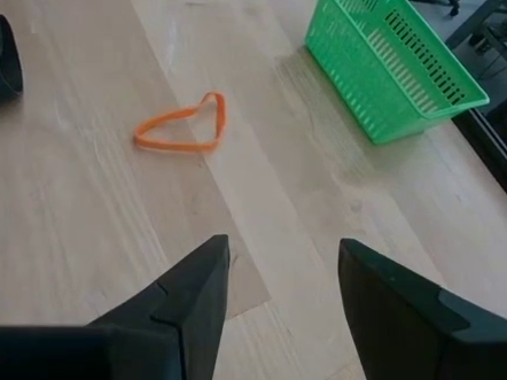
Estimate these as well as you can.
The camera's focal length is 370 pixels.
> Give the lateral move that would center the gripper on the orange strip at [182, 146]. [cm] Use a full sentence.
The lateral shift required before the jaws line up with the orange strip at [182, 146] is 5.5 centimeters to the left.
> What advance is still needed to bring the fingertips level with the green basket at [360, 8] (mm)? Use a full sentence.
The approach-axis offset between the TCP and the green basket at [360, 8] is 310 millimeters.
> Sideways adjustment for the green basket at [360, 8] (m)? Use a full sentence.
The side offset from the fingertips to the green basket at [360, 8] works out to 0.096 meters to the right.
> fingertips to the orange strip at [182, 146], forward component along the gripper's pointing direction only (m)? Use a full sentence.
The forward distance from the fingertips along the gripper's axis to the orange strip at [182, 146] is 0.134 meters.
